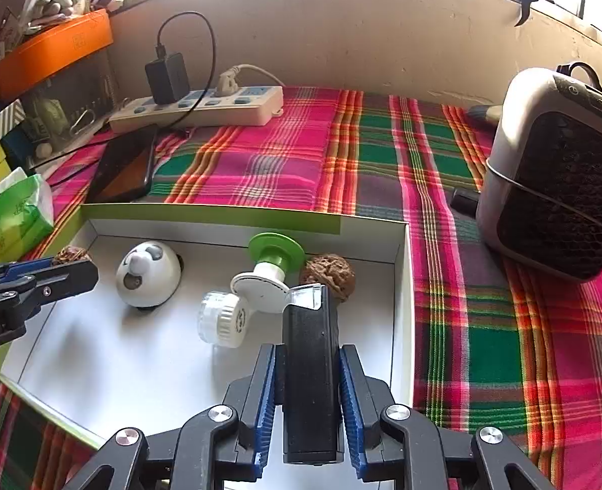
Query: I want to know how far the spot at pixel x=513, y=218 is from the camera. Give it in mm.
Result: About 159mm.
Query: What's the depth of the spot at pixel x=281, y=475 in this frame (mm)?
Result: About 109mm.
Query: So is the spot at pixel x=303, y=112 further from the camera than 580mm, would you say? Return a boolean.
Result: False
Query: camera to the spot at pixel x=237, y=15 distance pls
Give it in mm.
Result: About 383mm.
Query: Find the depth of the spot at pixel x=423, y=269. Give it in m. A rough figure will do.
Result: About 0.19m.
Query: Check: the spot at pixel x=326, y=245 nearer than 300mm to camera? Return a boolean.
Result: True
